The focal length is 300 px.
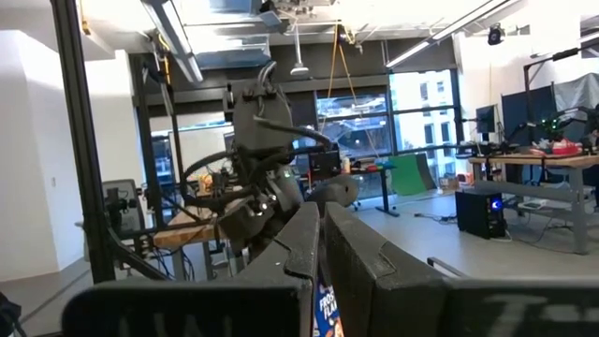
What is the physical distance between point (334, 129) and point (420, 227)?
1985 mm

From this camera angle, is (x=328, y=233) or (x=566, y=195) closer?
(x=328, y=233)

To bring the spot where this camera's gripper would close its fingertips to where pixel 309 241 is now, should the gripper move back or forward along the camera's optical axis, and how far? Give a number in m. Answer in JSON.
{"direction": "back", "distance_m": 0.032}

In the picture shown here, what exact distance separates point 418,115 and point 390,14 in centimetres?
171.4

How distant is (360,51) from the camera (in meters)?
4.973

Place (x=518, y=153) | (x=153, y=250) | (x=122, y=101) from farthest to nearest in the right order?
1. (x=122, y=101)
2. (x=518, y=153)
3. (x=153, y=250)

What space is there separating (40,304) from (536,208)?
197.89 inches

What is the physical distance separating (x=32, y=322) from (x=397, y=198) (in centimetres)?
469.1

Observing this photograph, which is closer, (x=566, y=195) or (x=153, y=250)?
(x=153, y=250)

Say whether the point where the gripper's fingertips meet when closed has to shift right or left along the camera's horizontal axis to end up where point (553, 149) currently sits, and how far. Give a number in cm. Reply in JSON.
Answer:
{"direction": "right", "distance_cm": 241.0}

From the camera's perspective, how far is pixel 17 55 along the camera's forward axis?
3218 mm

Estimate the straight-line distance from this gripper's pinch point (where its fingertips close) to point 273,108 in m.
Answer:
0.201

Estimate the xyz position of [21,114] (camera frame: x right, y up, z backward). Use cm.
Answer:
(-291.1, 55.6, -322.6)

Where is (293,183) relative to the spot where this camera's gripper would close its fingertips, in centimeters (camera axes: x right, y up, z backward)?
(-1.5, 0.0, -23.7)

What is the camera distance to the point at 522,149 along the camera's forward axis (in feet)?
11.096

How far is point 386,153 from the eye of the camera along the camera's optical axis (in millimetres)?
5068

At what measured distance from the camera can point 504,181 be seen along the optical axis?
142.03 inches

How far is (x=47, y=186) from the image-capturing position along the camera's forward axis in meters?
3.322

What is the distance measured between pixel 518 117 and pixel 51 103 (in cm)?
606.6

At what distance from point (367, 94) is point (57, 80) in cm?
422.0

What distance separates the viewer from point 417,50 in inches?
192.81

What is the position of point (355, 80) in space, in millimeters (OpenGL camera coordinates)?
(930, 1409, -4979)

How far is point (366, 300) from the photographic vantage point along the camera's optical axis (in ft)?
0.210

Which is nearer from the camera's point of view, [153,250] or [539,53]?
[153,250]

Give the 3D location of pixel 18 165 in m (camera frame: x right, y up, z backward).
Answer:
(-2.943, 0.024, -3.228)

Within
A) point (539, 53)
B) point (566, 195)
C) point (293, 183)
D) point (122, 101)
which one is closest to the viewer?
point (293, 183)

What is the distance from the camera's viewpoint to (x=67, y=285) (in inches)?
122.16
